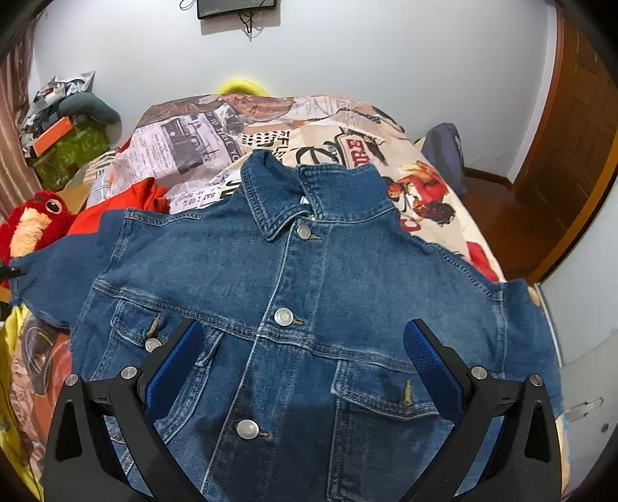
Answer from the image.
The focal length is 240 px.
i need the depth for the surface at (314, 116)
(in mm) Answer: The depth is 508 millimetres.
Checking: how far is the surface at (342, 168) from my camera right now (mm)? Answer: Roughly 281 millimetres.
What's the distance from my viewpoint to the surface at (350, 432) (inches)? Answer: 5.5 inches from the camera.
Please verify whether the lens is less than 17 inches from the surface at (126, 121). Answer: No
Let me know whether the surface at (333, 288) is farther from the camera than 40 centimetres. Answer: No
